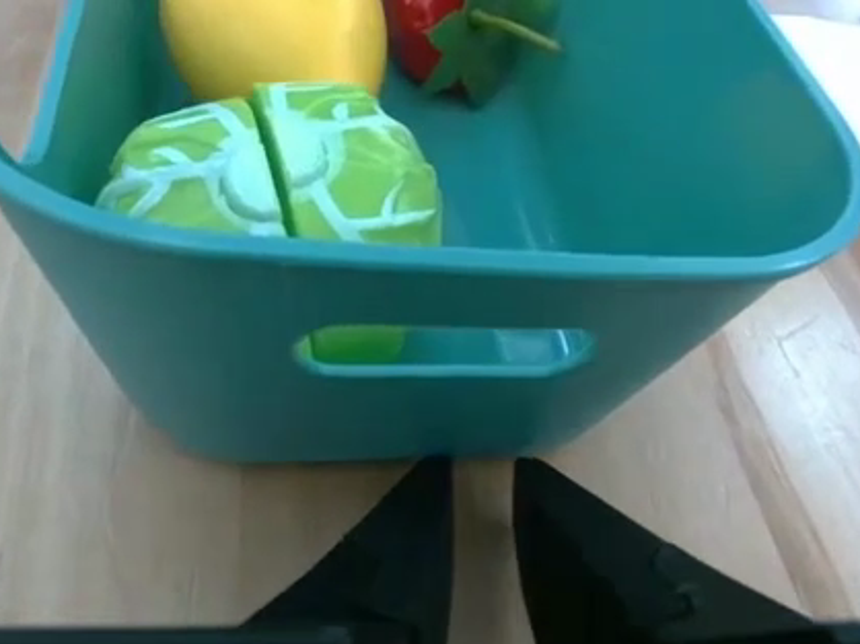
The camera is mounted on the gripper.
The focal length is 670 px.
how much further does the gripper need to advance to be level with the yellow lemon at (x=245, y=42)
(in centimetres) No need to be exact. 2 cm
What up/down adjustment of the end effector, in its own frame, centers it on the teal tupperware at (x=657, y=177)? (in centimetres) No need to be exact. up: 5 cm
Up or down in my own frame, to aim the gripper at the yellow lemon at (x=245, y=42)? up
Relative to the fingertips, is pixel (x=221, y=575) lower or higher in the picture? lower
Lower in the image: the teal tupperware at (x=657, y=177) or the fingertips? the fingertips
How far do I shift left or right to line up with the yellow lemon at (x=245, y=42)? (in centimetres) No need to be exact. left: 4 cm
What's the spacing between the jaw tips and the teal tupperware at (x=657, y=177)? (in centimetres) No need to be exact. 6 cm
